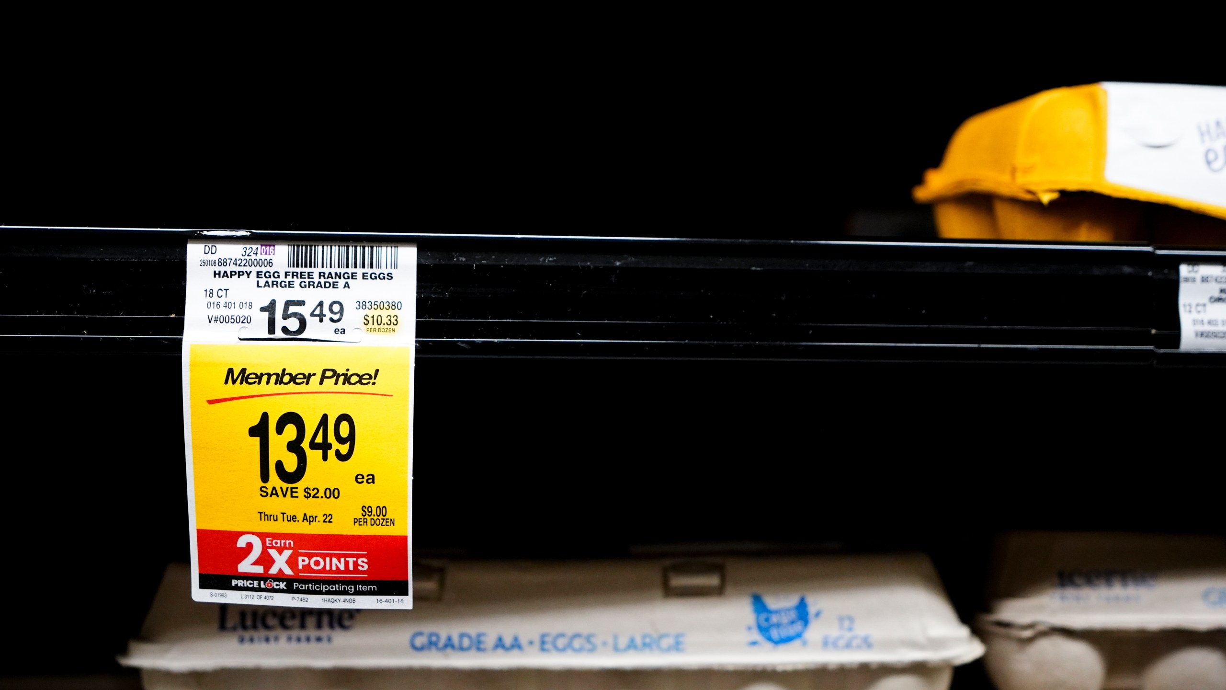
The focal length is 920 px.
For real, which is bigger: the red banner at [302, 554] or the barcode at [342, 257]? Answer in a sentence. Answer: Comparing the red banner at [302, 554] with the barcode at [342, 257] by longest dimension, the larger is the red banner.
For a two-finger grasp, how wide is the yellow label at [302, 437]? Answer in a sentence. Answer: The yellow label at [302, 437] is approximately 6.7 cm in width.
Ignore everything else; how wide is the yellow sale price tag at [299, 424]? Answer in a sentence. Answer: Side to side, the width of the yellow sale price tag at [299, 424] is about 6.9 cm.
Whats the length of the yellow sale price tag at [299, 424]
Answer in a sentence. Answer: The length of the yellow sale price tag at [299, 424] is about 11.1 cm.
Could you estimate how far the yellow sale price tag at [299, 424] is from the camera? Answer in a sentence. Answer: The z-distance from the camera to the yellow sale price tag at [299, 424] is 28.4 cm.
